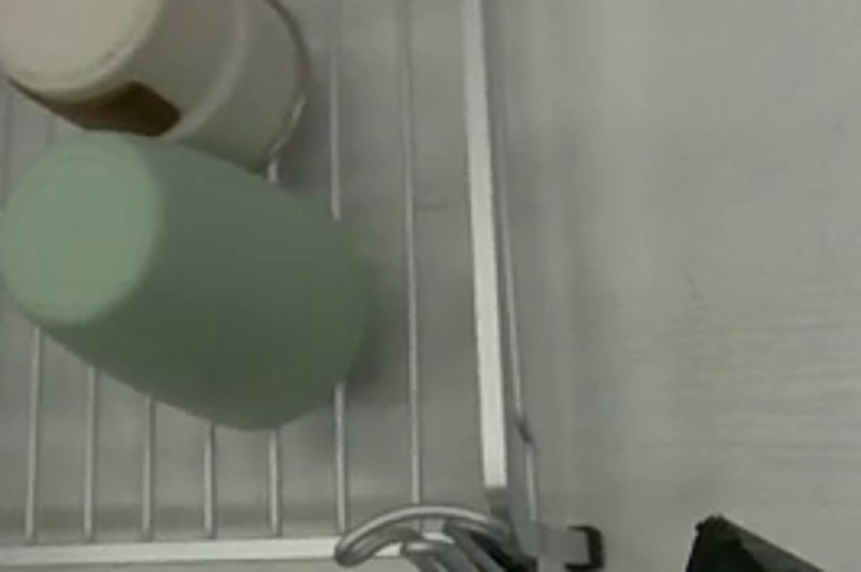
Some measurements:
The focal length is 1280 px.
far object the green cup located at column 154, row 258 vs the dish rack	The dish rack.
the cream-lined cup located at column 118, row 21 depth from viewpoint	35.7 cm.
